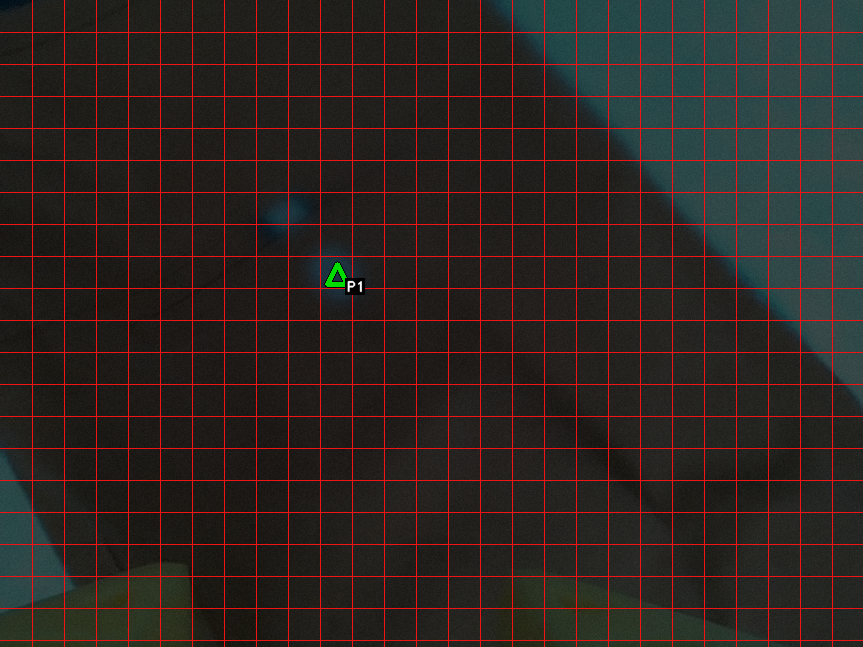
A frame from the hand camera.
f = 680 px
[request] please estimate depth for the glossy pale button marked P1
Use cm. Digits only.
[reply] 22.7
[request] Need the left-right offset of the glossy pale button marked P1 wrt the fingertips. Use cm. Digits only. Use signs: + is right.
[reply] -0.4
